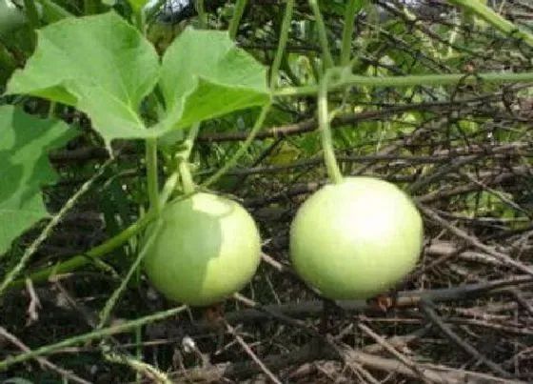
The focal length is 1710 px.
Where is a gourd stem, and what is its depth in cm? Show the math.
Pixel: (326, 133)
Endpoints: (326, 71), (333, 182)
Span in pixels = √((333 - 326)² + (182 - 71)²) = 111 px
Real span ≈ 10.2 cm
Depth = focal length × real span / span in pixels = 1710 × 10.2 / 111 = 157.1 cm
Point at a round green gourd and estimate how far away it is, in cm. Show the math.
Pixel: (356, 238)
Endpoints: (292, 261), (420, 215)
Span in pixels = √((420 - 292)² + (261 - 215)²) = 136 px
Real span ≈ 12.2 cm
Depth = focal length × real span / span in pixels = 1710 × 12.2 / 136 = 153.4 cm
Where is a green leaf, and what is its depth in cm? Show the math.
Pixel: (93, 72)
Endpoints: (38, 48), (147, 93)
Span in pixels = √((147 - 38)² + (93 - 48)²) = 118 px
Real span ≈ 10.2 cm
Depth = focal length × real span / span in pixels = 1710 × 10.2 / 118 = 147.8 cm
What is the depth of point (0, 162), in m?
1.638
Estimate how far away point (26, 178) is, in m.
1.627
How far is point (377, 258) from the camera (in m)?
1.532
